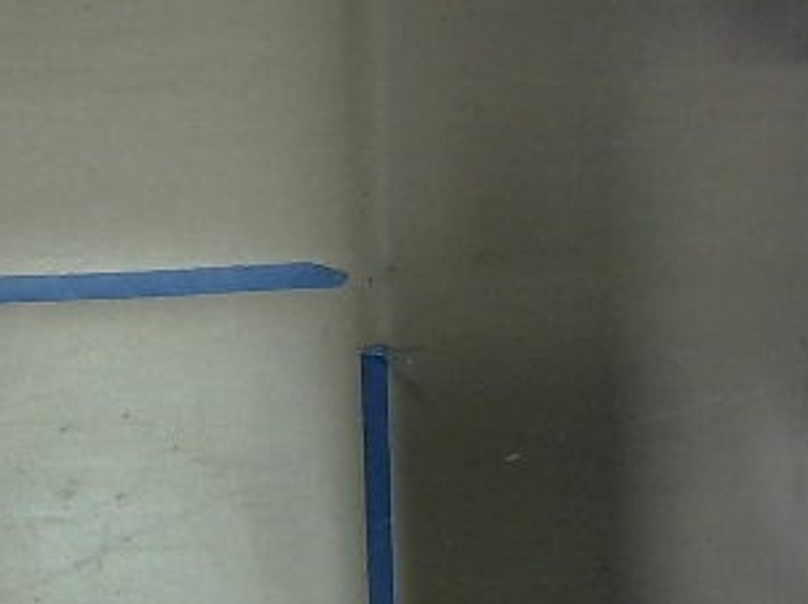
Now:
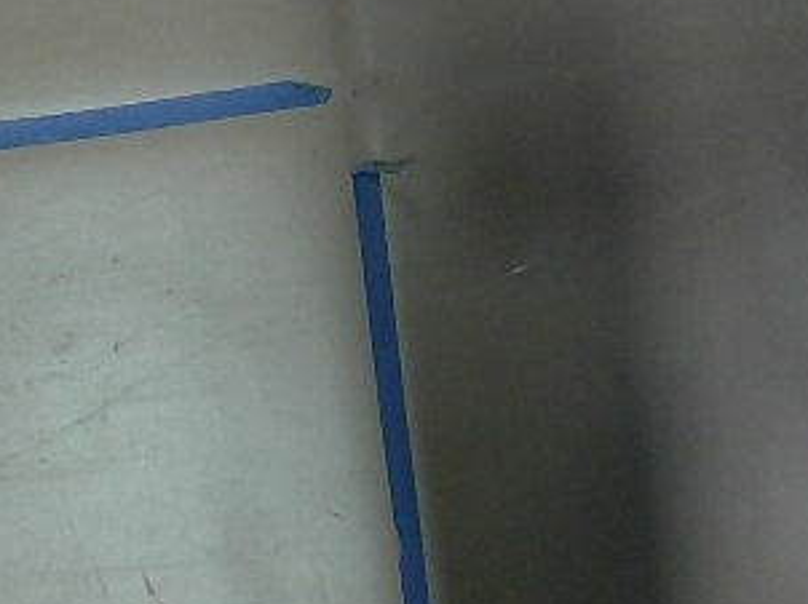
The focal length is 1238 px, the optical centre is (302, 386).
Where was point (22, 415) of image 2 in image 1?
[21, 555]
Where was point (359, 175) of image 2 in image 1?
[368, 356]
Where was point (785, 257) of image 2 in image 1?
[769, 469]
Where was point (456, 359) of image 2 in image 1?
[446, 538]
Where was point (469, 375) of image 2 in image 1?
[458, 554]
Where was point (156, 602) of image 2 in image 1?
out of view
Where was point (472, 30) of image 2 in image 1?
[487, 231]
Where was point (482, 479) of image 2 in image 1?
out of view
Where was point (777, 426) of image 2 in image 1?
out of view
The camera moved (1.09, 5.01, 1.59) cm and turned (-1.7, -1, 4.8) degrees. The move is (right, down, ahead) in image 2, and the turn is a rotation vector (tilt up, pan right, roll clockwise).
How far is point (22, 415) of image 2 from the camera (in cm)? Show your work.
In image 1: (21, 555)
Lens distortion: small
Corrected for the turn = (21, 555) rotated by (1.7, 1, -4.8) degrees = (58, 539)
Shift in y = 539 − 415 = 124 px
Pixels from centre = 539 − 386 = 153 px
Depth = (focal length × move down − pixels from centre × move ahead) ÷ shift = (1238 × 5.01 − 153 × 1.59) ÷ 124 = (6202.38 − 243.27) ÷ 124 = 5959.11 ÷ 124 = 48.1 cm
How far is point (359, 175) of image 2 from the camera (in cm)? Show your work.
In image 1: (368, 356)
Lens distortion: small
Corrected for the turn = (368, 356) rotated by (1.7, 1, -4.8) degrees = (385, 313)
Shift in y = 313 − 175 = 138 px
Pixels from centre = 313 − 386 = -73 px
Depth = (focal length × move down − pixels from centre × move ahead) ÷ shift = (1238 × 5.01 − (-73) × 1.59) ÷ 138 = (6202.38 − (-116.07)) ÷ 138 = 6318.45 ÷ 138 = 45.8 cm
